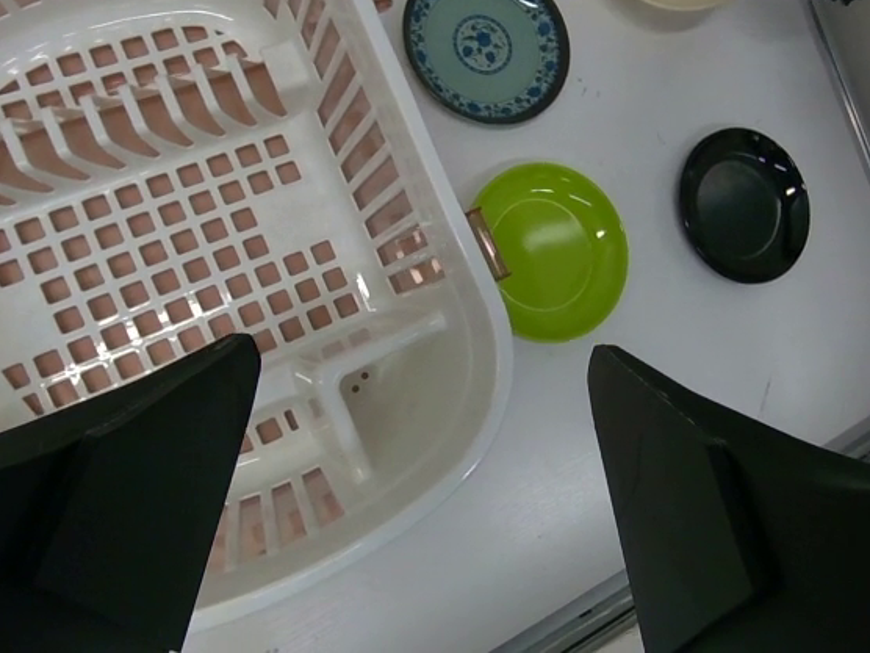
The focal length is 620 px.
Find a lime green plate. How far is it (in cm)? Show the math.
Position in the image: (554, 223)
Endpoints: (534, 163), (583, 334)
Span in pixels = √((583 − 534)² + (334 − 163)²) = 178 px
Physical span ≈ 15.0 cm
Depth = focal length × physical span ÷ span in pixels = 620 × 15.0 ÷ 178 = 52.2 cm
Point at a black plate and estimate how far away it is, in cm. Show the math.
Position in the image: (745, 199)
Endpoints: (744, 129), (744, 282)
Span in pixels = 282 − 129 = 153 px
Physical span ≈ 14.8 cm
Depth = focal length × physical span ÷ span in pixels = 620 × 14.8 ÷ 153 = 60.0 cm
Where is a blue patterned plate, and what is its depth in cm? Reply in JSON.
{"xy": [484, 33], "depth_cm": 53.2}
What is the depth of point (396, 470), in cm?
34.9
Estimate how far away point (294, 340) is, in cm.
45.1
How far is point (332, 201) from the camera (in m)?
0.47
